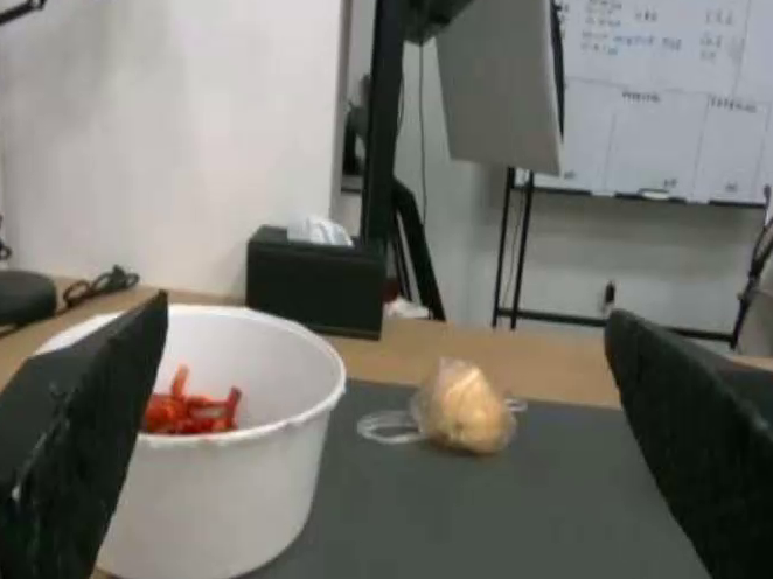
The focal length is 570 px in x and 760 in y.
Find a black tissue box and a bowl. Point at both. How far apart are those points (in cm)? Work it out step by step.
Black tissue box: at (327, 287), depth ≈ 80.1 cm
Bowl: at (214, 506), depth ≈ 35.2 cm
Difference in the image plane ≈ 13.8 cm
Depth difference = 80.1 - 35.2 = 44.9 cm
Straight-line distance = √(difference in the image plane² + depth difference²) = √(13.8² + 44.9²) = 47.0 cm
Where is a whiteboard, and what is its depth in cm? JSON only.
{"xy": [716, 39], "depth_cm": 274.4}
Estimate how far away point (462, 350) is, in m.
0.817
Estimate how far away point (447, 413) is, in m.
0.550
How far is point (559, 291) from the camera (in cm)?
320.1
